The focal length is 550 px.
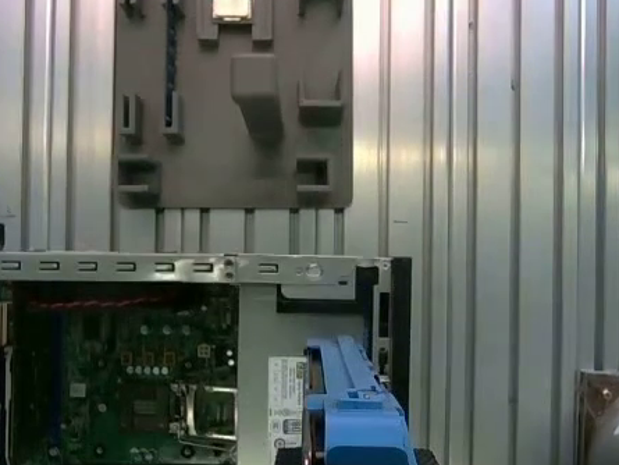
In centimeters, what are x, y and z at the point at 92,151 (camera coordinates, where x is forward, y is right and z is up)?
(49.5, -19.2, 7.2)

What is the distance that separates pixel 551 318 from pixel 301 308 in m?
0.277

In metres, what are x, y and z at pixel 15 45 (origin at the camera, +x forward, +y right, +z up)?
(0.500, -0.262, 0.167)

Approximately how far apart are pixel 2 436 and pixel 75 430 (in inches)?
3.01

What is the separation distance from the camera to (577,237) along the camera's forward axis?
496 millimetres

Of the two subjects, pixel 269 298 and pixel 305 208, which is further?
pixel 305 208

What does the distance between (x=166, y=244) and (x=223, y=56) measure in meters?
0.173

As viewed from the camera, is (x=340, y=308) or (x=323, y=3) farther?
(x=323, y=3)

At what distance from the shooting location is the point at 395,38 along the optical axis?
506mm

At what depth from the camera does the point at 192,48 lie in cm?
49.4

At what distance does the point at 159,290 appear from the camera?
1.088ft

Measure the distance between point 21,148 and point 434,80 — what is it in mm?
374

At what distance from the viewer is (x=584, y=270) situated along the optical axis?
49.3 cm

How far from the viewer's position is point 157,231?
493 millimetres

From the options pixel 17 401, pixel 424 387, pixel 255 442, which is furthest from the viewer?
pixel 424 387

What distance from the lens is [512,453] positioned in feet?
1.585

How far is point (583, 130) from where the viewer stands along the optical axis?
50.2 cm

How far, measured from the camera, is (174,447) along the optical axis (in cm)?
46.3

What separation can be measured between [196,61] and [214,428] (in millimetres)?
318

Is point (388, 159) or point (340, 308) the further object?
point (388, 159)

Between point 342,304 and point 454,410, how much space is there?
22.5cm

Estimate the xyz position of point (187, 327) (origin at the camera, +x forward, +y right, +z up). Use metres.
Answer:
(0.463, -0.103, -0.081)

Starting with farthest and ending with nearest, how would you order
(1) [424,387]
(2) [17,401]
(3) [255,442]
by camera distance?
1. (1) [424,387]
2. (2) [17,401]
3. (3) [255,442]
